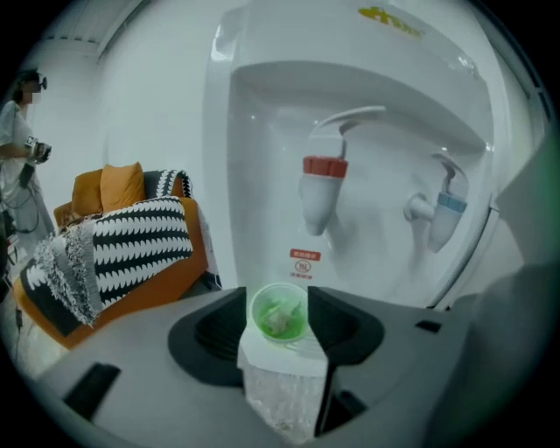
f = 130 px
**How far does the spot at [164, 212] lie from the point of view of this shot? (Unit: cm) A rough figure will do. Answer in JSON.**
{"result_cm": 34}

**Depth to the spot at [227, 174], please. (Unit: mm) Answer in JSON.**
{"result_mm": 104}

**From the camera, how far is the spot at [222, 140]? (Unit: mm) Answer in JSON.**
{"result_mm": 91}

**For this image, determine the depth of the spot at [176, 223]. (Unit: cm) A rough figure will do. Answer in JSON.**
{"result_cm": 38}

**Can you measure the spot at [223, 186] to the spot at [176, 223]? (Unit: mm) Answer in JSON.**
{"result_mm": 404}

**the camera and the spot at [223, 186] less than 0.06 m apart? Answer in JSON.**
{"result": false}

